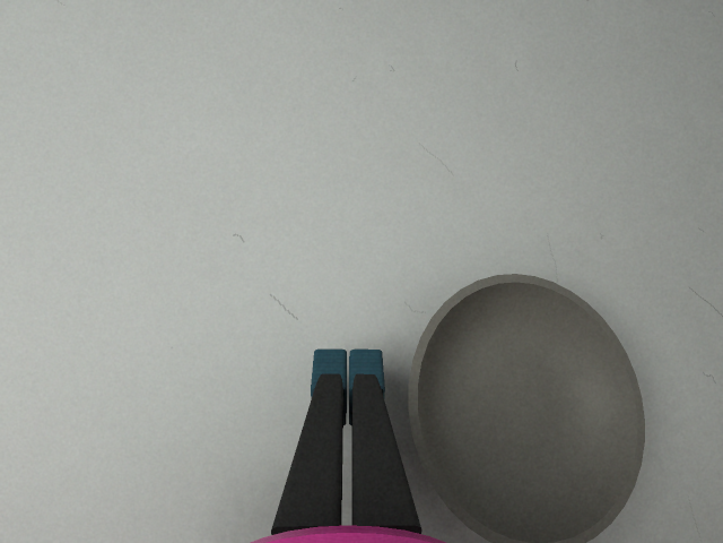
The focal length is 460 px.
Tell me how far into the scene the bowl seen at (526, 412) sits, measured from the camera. 16.4 cm
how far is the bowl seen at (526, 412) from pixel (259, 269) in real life 10.7 cm
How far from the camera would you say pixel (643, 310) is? 19.5 cm
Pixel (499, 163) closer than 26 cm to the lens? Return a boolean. true
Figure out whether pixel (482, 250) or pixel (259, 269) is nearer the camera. pixel (259, 269)
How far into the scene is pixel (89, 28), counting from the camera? 16.5 cm
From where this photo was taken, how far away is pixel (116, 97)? 16.1 cm
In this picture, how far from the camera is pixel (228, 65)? 17.6 cm
